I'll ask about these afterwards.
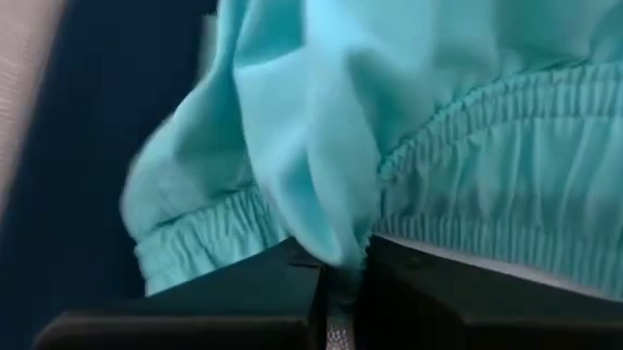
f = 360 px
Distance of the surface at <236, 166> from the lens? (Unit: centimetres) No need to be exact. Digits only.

11

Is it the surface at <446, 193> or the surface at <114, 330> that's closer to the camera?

surface at <114, 330>

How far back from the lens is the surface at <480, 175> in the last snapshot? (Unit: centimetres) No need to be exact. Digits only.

10

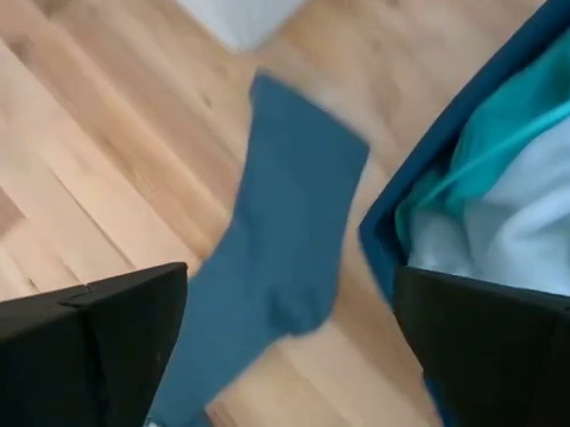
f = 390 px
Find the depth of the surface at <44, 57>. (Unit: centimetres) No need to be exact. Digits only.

33

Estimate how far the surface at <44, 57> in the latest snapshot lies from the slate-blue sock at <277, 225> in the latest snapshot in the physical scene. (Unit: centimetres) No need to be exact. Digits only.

26

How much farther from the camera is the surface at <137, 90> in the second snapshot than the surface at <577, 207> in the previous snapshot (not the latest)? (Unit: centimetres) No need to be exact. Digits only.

22

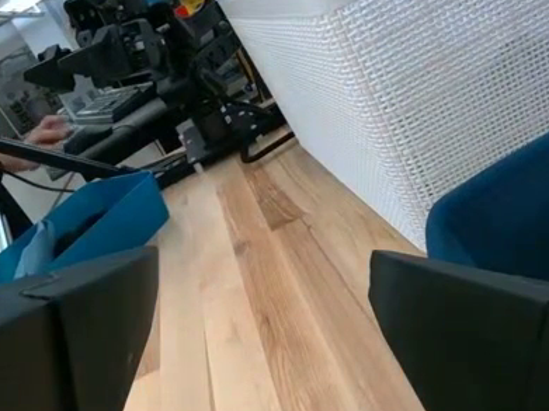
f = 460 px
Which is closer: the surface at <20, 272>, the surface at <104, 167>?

surface at <20, 272>

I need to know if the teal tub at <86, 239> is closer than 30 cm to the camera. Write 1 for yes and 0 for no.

0

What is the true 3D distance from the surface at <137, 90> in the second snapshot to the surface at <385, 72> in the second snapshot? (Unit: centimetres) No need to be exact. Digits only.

21

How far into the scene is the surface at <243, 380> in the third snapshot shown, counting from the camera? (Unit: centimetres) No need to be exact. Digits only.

33

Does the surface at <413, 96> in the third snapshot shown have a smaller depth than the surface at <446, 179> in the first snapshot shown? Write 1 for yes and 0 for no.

0

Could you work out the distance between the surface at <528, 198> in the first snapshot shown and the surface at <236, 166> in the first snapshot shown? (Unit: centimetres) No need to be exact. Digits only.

9

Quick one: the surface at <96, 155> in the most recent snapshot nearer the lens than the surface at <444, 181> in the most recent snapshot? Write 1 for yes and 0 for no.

0

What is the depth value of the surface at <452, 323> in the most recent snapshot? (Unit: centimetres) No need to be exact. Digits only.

8

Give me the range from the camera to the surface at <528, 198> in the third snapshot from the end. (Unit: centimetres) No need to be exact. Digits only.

11

